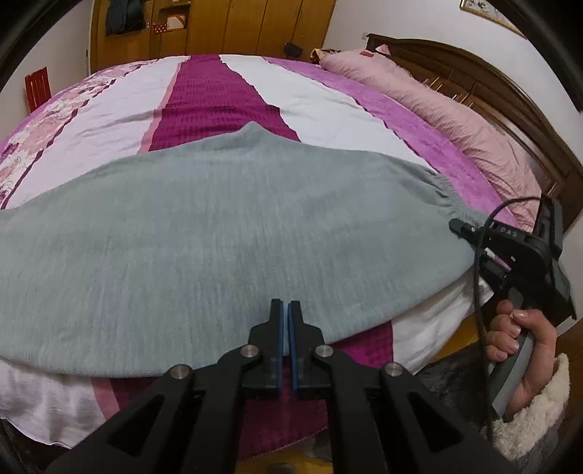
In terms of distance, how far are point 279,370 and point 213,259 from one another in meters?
0.078

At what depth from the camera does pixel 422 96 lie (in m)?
0.656

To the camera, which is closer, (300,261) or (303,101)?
(300,261)

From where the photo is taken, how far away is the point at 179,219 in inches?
5.55

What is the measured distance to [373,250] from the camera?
0.156 m

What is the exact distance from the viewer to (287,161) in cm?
20.2

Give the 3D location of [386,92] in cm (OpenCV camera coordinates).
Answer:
(50.1, -75.2, 78.4)

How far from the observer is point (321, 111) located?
366mm

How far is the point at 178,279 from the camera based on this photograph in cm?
11.4

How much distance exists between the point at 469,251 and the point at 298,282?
211 millimetres

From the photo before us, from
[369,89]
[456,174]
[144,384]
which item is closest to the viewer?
[144,384]

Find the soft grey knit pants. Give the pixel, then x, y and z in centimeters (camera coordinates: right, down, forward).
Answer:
(204, 233), at (-5.0, -1.1, 13.8)

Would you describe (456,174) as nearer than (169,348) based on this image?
No

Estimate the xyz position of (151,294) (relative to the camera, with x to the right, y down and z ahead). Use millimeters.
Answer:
(-70, 24, 105)

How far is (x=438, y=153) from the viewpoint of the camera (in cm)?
43.4

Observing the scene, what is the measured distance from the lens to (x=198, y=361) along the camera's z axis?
92 mm

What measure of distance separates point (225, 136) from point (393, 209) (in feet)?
0.599

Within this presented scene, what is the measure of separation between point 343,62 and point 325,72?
23.2 centimetres

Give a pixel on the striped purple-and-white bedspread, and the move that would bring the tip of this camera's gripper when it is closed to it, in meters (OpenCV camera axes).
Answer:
(310, 98), offset (0.065, -0.372, 0.282)
